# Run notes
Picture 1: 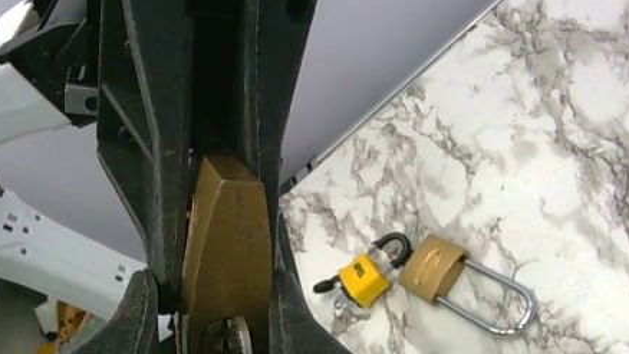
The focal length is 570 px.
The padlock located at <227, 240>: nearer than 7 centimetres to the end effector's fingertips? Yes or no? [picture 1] Yes
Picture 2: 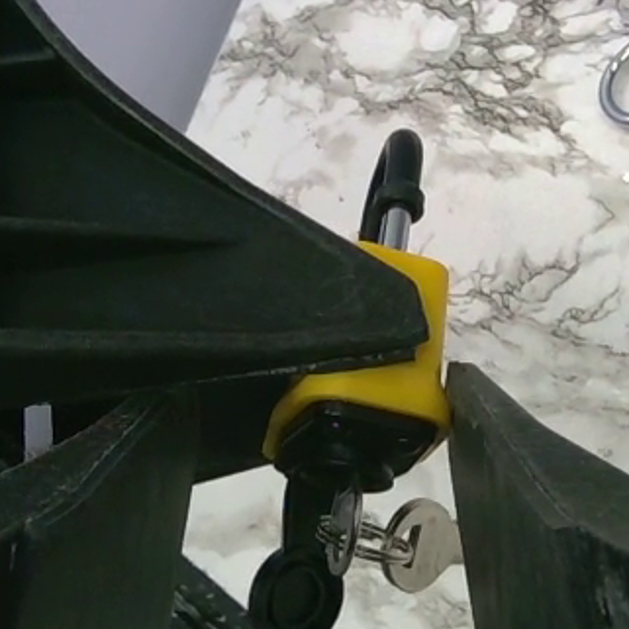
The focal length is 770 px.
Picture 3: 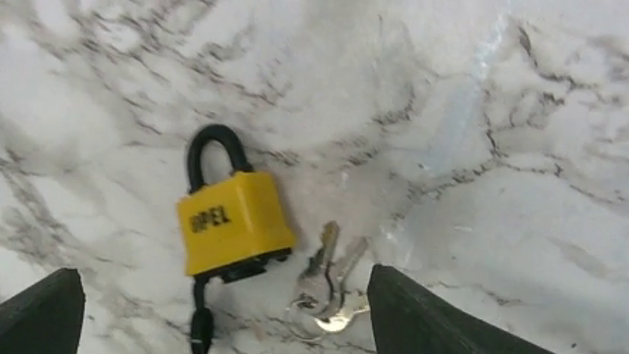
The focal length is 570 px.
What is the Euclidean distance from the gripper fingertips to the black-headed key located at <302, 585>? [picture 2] 4.7 centimetres
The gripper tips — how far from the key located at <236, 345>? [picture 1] 2.9 centimetres
